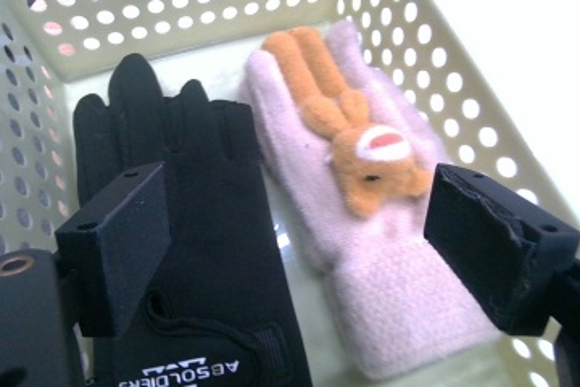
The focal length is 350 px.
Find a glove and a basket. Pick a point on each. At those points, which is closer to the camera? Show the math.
Glove: at (411, 318), depth: about 14.4 cm
Basket: at (36, 52), depth: about 20.0 cm
Compare the depths: 14.4 < 20.0
Closer: glove
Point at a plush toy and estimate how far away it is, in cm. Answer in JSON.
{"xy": [377, 171], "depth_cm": 15.2}
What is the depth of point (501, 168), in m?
0.147
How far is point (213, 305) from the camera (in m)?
0.150
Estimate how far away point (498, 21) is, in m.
0.271
